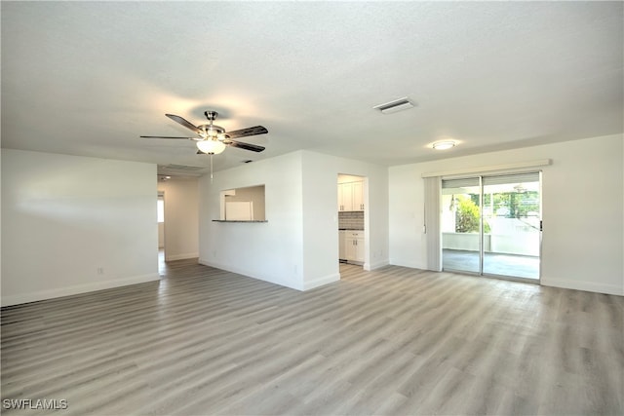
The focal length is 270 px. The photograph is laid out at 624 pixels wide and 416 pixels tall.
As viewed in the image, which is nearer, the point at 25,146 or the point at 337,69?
the point at 337,69

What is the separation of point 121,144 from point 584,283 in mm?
7646

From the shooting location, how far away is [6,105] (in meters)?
2.63

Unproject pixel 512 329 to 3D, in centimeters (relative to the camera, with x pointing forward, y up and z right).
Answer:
(306, -136, 224)

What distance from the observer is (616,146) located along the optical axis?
4.12 metres

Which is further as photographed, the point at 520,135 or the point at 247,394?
the point at 520,135

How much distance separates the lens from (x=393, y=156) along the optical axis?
5.49 metres

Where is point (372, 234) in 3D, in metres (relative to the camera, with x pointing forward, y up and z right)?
(6.27, -0.60, 1.40)

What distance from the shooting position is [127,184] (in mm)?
5449

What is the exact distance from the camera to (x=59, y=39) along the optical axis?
168cm

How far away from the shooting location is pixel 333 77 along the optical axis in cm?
220

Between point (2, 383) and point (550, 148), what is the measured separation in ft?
24.3

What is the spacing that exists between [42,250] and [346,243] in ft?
19.6

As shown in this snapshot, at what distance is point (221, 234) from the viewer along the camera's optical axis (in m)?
6.68

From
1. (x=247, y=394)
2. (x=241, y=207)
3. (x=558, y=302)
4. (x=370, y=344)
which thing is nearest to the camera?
(x=247, y=394)

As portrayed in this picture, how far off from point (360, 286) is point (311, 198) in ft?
5.92

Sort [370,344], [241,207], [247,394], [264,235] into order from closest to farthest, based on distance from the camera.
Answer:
[247,394] → [370,344] → [264,235] → [241,207]

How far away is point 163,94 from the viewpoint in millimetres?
2436

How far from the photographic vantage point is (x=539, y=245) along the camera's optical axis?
15.8ft

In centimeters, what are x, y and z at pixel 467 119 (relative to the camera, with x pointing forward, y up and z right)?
(326, 106, 185)

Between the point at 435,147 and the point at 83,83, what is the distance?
4606 millimetres

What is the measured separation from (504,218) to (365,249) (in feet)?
9.15

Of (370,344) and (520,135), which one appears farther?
(520,135)
